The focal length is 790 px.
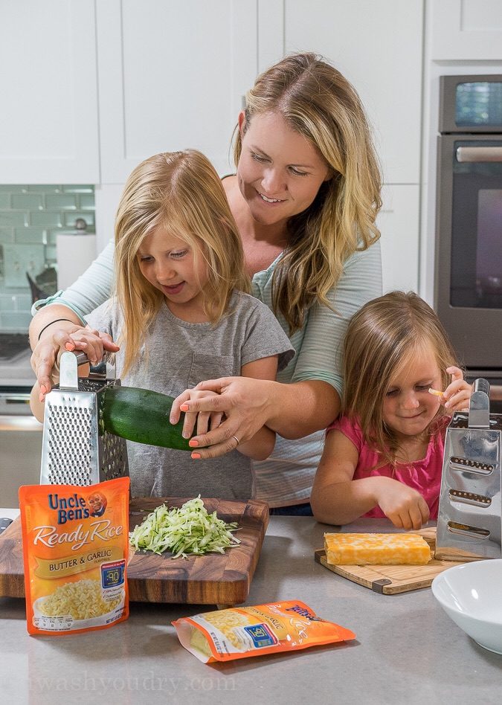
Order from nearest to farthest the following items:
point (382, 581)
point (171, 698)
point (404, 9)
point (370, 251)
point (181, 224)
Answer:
point (171, 698) → point (382, 581) → point (181, 224) → point (370, 251) → point (404, 9)

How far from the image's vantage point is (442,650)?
2.83 ft

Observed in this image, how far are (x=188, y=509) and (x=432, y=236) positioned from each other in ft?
4.99

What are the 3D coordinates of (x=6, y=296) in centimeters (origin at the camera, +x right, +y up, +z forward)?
(-92, 21, 296)

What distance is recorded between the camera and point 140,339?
132cm

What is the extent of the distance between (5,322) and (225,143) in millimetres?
1128

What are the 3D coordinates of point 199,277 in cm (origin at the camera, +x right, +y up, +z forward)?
(-8, 12, 125)

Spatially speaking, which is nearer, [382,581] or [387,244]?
[382,581]

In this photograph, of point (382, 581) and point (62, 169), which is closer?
point (382, 581)

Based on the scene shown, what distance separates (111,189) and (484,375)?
1.27 metres

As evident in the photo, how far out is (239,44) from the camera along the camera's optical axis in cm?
234

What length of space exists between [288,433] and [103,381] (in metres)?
0.37

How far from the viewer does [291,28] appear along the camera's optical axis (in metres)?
2.31

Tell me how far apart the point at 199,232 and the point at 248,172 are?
18cm

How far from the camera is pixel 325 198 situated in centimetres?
141

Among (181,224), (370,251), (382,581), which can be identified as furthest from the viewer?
(370,251)

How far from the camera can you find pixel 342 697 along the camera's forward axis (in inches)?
30.4

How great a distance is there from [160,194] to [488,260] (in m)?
1.37

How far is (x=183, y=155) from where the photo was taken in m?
1.27

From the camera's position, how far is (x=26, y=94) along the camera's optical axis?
2438mm

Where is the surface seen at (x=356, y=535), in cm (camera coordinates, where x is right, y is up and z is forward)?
(15, -26, 111)

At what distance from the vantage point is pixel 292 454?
153 centimetres

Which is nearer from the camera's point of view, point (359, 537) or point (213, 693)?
point (213, 693)
